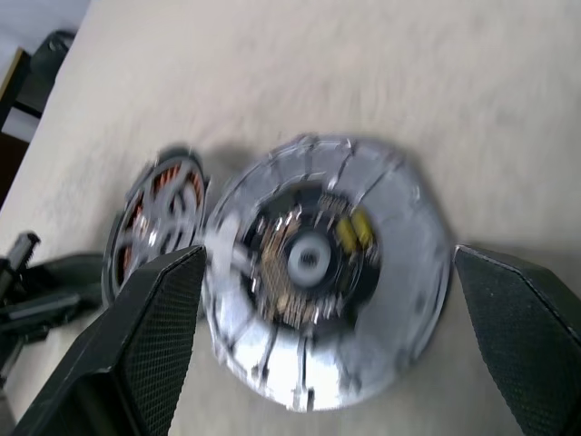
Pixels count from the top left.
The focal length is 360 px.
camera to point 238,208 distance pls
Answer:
5.7 in
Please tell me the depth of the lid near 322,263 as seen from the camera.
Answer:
4.8 in
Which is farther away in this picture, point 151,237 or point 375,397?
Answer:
point 151,237
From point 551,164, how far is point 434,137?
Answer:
1.4 in
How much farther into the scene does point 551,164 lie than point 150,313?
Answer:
1.3 in
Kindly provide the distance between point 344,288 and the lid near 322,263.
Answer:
0.4 in
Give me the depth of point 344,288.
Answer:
4.6 in
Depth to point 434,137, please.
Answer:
4.9 in
